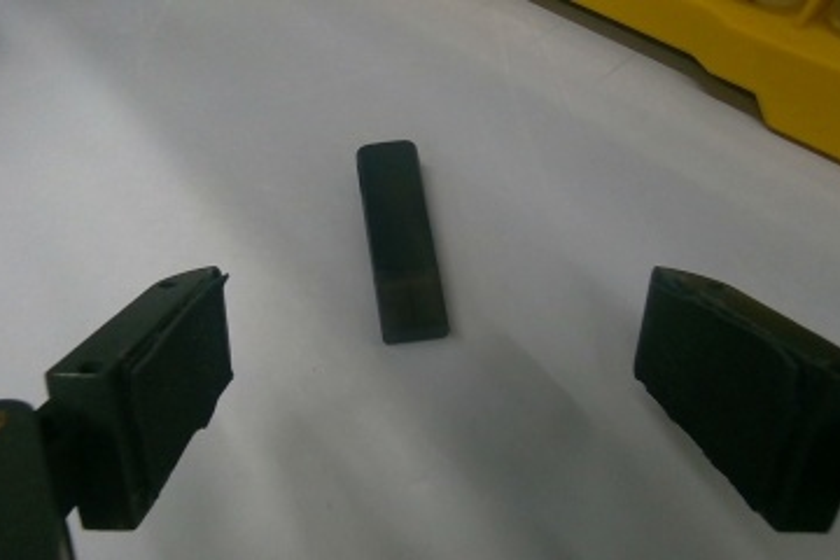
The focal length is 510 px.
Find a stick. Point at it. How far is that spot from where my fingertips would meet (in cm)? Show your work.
Where the fingertips would meet: pixel (430, 318), depth ≈ 11.2 cm
Stick: pixel (400, 239), depth ≈ 12.8 cm
Ahead = object depth − fingertip depth = 12.8 − 11.2 = 1.6 cm
Right of the fingertips ≈ -0.6 cm
Down from the fingertips ≈ -1.9 cm
Distance = √(ahead² + right² + down²) = √(1.6² + (-0.6)² + (-1.9)²) = 2.6 cm
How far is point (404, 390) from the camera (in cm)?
11.7
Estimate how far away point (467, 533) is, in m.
0.100
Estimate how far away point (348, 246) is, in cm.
14.1
